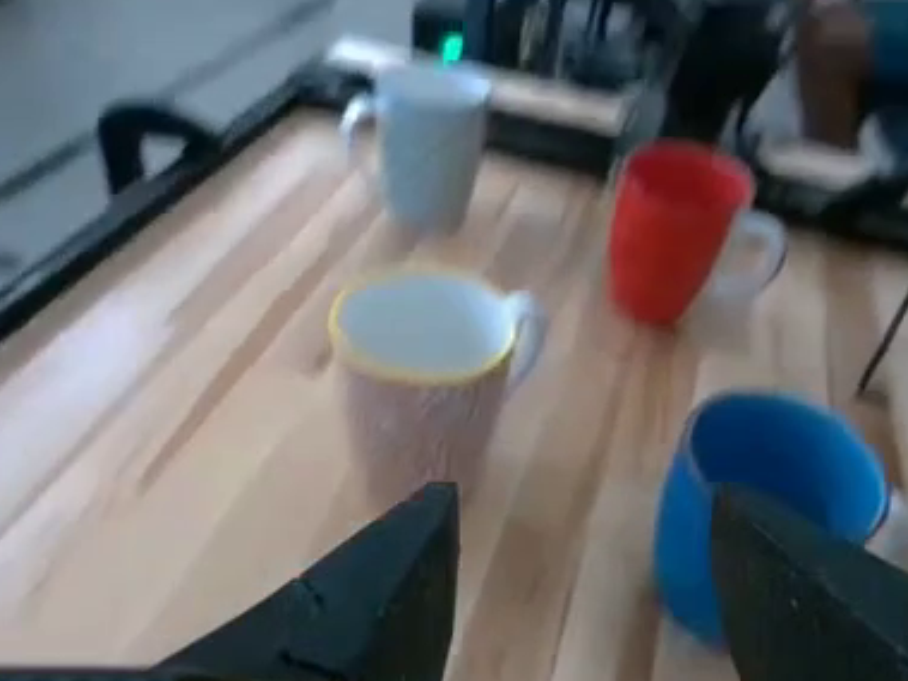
Q: Which side of the photo, top or bottom, should a crop start from so that the blue mug at column 691, row 528 disappears before the red mug at column 679, row 228?
A: bottom
Q: Seen from the wrist camera, if a straight sideways move brings the gripper against the blue mug at column 691, row 528, which side of the blue mug at column 691, row 528, right or left, stays untouched?
A: right
Q: If one sentence says the red mug at column 679, row 228 is not left of centre and another says the red mug at column 679, row 228 is not right of centre, which sentence is wrong, the first or the second?
A: the second
Q: Does the red mug at column 679, row 228 miss out on being the more distant of it and the blue mug at column 691, row 528 from the lens?
A: no
Q: Calling sorted(objects, key=lambda o: o.y) on pixel coordinates with y pointing down, which is first, the red mug at column 679, row 228 or the blue mug at column 691, row 528?
A: the red mug
Q: Going by the picture, should the red mug at column 679, row 228 be shifted right or left to make it more off-centre?
A: right
